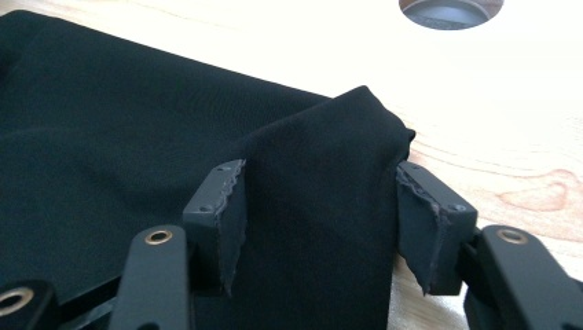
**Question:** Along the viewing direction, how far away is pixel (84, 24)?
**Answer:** 8.6 in

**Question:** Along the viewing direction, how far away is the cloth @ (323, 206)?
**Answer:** 3.8 in

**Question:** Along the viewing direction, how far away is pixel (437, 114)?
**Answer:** 5.0 in

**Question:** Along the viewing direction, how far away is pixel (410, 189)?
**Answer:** 3.2 in

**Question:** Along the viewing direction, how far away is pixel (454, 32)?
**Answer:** 5.9 in

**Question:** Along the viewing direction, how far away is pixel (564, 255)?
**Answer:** 3.8 in

